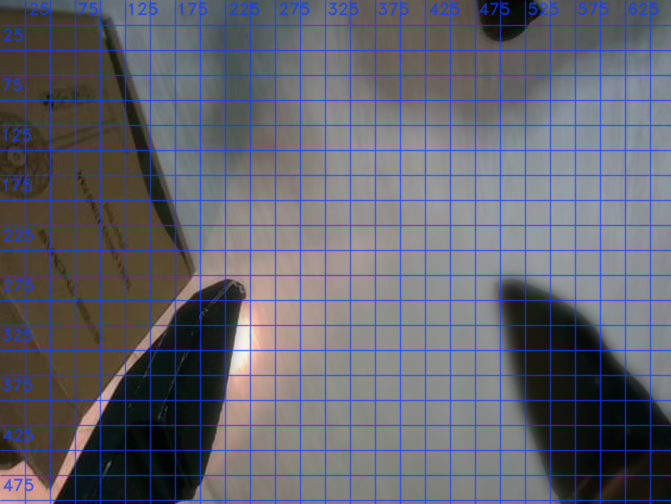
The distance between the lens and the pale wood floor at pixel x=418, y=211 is 65 cm.
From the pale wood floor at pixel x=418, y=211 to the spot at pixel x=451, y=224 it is 5 cm.
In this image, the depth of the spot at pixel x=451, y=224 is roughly 65 cm.
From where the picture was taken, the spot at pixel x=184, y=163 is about 65 cm away.
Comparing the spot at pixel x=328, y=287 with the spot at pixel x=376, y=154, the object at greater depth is the spot at pixel x=328, y=287.
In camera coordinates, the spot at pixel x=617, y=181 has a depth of 59 cm.
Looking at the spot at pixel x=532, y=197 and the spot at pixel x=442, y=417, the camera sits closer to the spot at pixel x=532, y=197.
